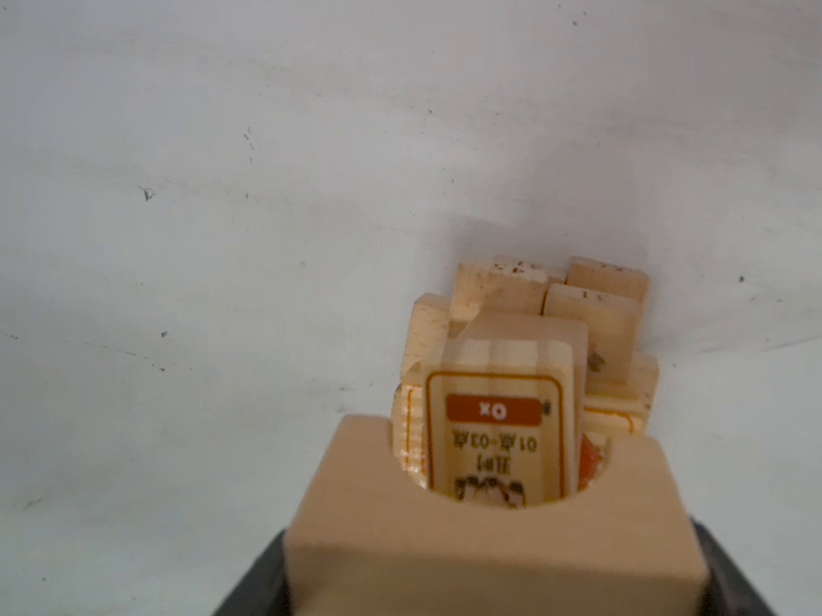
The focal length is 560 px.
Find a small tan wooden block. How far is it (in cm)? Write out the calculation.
Position in the image: (528, 613)
Endpoints: (285, 551), (703, 588)
Size in the image = √((703 − 285)² + (588 − 551)²) = 420 px
Real size ≈ 5.8 cm
Depth = focal length × real size / size in the image = 560 × 5.8 / 420 = 7.7 cm
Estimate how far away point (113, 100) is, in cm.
21.7
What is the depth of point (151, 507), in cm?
23.6
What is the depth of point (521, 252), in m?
0.191
